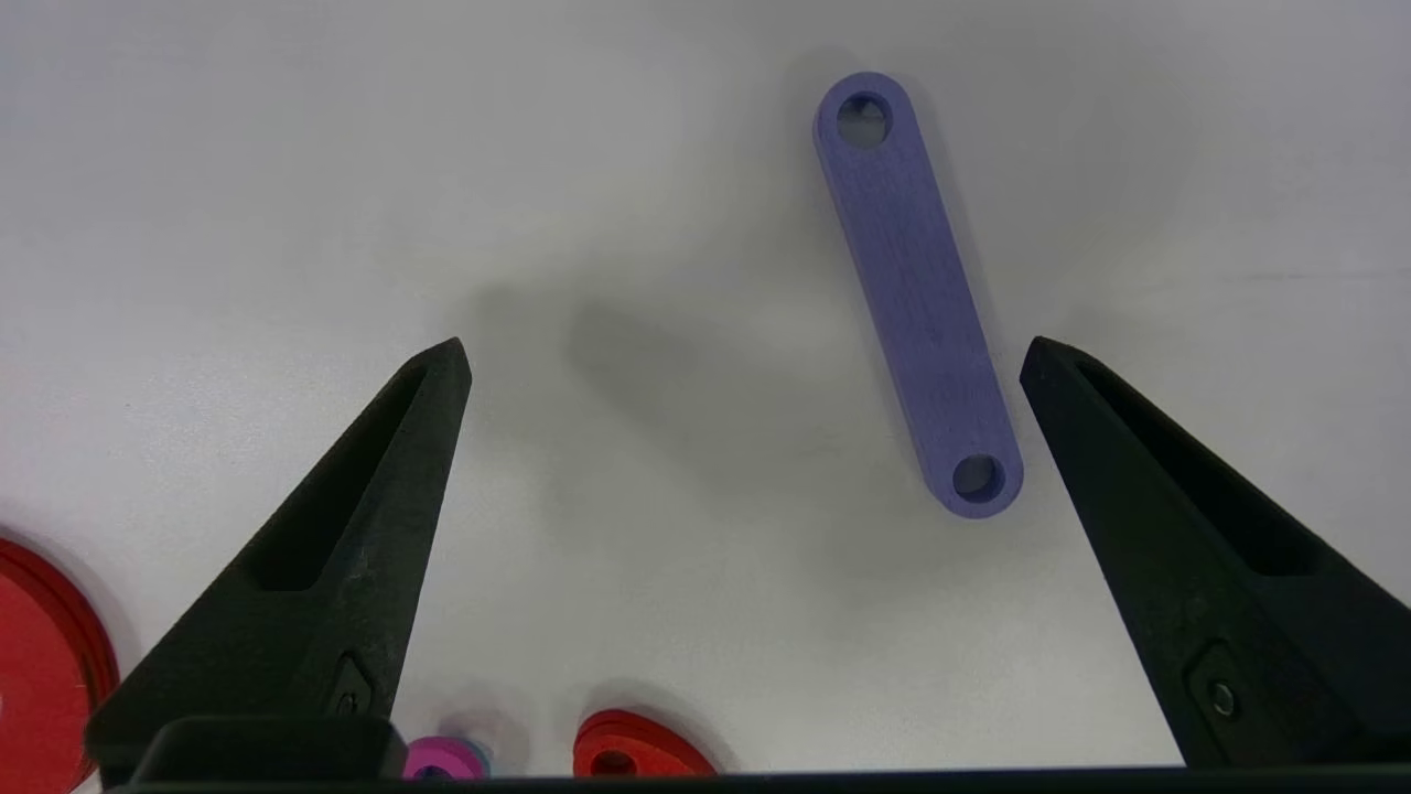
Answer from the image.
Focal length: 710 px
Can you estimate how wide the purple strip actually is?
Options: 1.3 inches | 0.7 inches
0.7 inches
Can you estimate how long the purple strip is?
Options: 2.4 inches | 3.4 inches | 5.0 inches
3.4 inches
